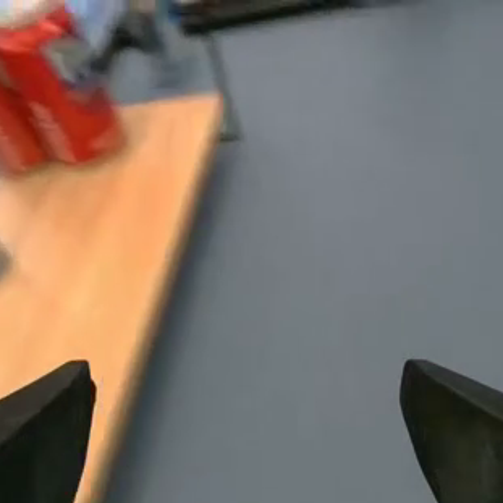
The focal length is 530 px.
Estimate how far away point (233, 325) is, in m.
0.355
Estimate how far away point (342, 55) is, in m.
0.545
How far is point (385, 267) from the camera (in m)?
0.351
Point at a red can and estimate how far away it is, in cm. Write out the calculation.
Position in the image: (41, 47)
Endpoints: (23, 97), (89, 64)
Span in pixels = sqrt((89 - 23)**2 + (97 - 64)**2) = 74 px
True span ~ 5.7 cm
Distance = focal length * true span / span in pixels = 530 * 5.7 / 74 = 40.8 cm
